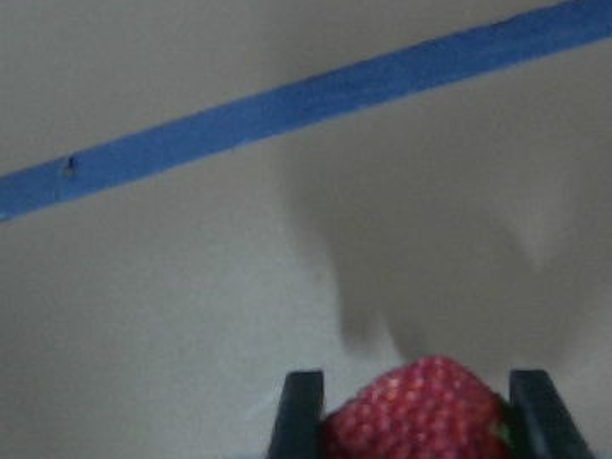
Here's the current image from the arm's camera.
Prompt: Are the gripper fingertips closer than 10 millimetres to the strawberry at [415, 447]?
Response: no

